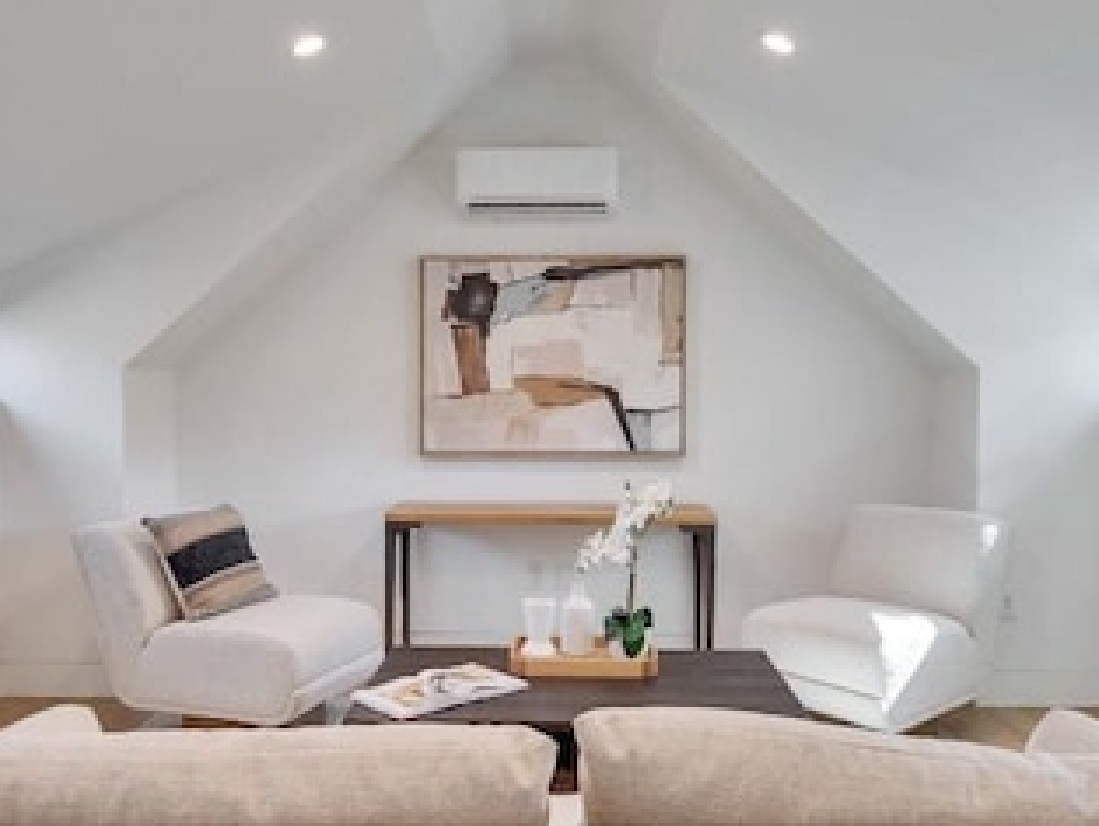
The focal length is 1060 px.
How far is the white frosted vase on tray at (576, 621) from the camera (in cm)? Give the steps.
Endpoints: (579, 578), (578, 655)
Real size ≈ 22.1 cm
Apparent size = √((579 − 578)² + (655 − 578)²) = 77 px
Depth = focal length × real size / apparent size = 1060 × 22.1 / 77 = 304.2 cm
